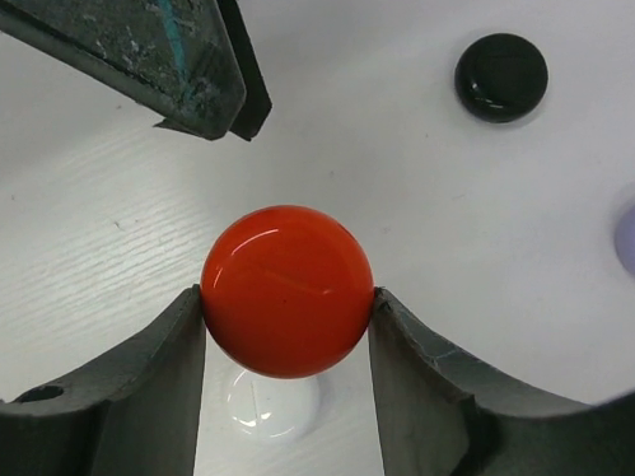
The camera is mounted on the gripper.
If the photo is cropped starting at the upper edge, would the white disc near column 271, row 409 be removed before the red disc near column 288, row 290?
no
A curtain is raised over the photo from its bottom edge. Which of the red disc near column 288, row 290 or the white disc near column 271, row 409 gets covered first?
the white disc
